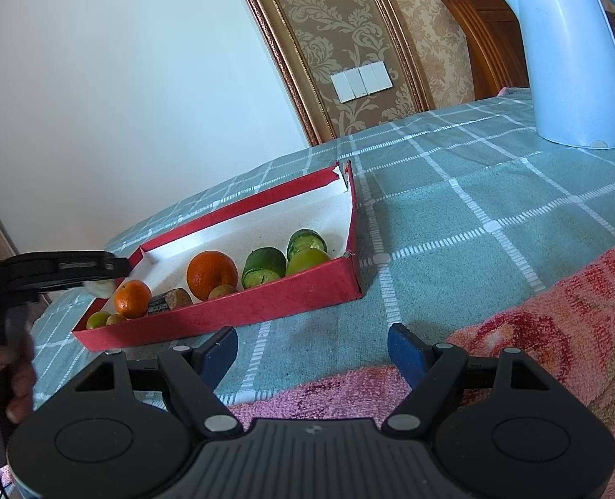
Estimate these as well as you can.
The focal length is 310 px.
Quick one: depth of the point at x=355, y=46 (metres)? Format: JSON
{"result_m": 0.729}

If I'm looking through this camera, how far away is the pink towel at x=566, y=321 (metres)? Format: JSON
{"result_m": 0.100}

Are the camera and the point at x=301, y=207 separated by more than 0.86 meters? Format: JSON
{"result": false}

how far away is the point at x=104, y=174 from the camera in this shot
Give it in metres. Format: JSON
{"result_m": 0.824}

Between the point at x=189, y=267 and the point at x=261, y=198, which is further from where the shot was taken? Format: JSON
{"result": "point at x=261, y=198"}

